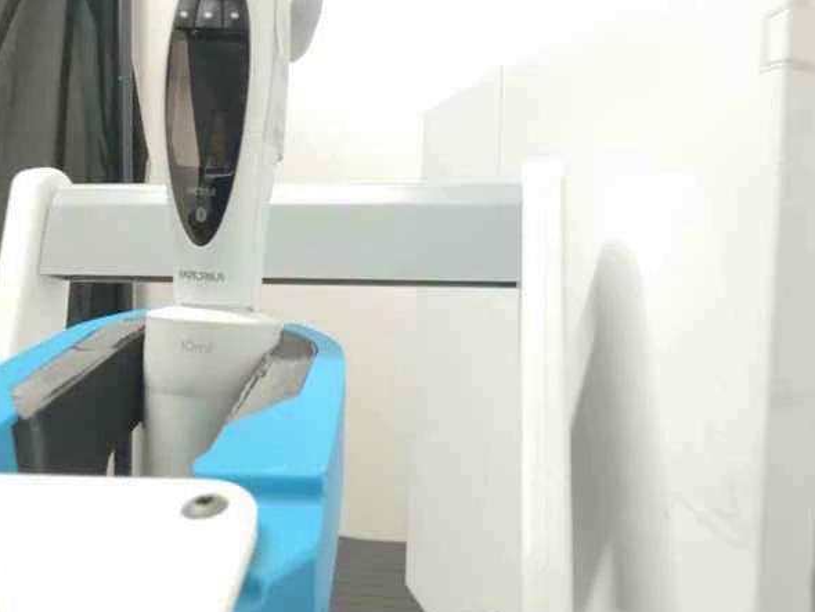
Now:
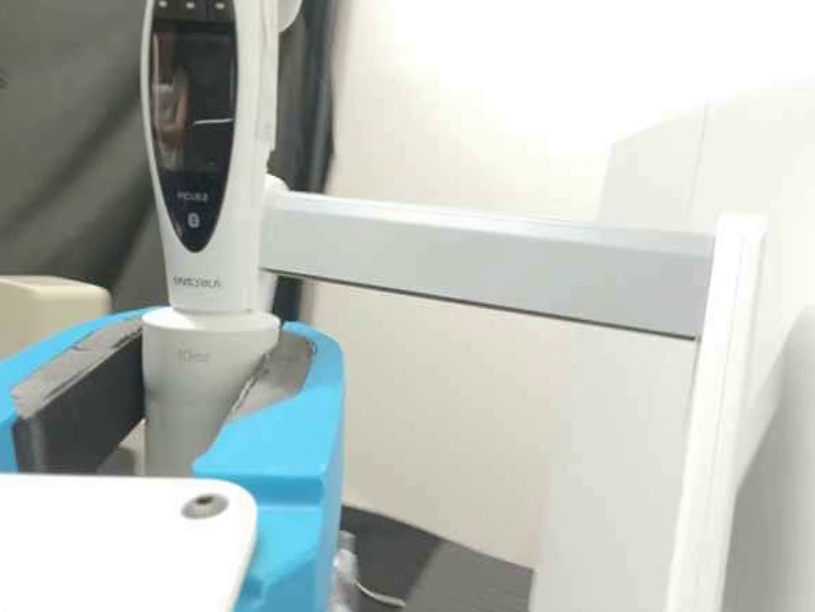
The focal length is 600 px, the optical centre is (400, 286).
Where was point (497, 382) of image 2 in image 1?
[351, 367]
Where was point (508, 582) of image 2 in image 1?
[382, 561]
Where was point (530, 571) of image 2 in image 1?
[404, 544]
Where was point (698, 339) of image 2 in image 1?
[518, 285]
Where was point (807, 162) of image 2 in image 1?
[593, 108]
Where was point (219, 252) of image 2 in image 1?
moved
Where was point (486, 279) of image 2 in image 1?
[309, 252]
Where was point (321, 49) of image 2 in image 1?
[111, 34]
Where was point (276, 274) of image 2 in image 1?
[65, 279]
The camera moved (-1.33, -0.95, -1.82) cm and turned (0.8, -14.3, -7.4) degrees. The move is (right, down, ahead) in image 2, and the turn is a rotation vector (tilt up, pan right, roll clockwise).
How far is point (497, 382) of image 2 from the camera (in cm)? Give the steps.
Same point in image 1: (351, 367)
Lens distortion: small
Corrected for the turn = (351, 367) rotated by (-0.8, 14.3, 7.4) degrees = (491, 379)
Parallax in x = 491 − 497 = -6 px, too small to triangulate
Depth by eye ≈ 114.4 cm
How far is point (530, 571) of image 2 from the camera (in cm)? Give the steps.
Same point in image 1: (404, 544)
Lens distortion: small
Corrected for the turn = (404, 544) rotated by (-0.8, 14.3, 7.4) degrees = (522, 569)
Parallax in x = 522 − 530 = -8 px, too small to triangulate
Depth by eye ≈ 73.0 cm
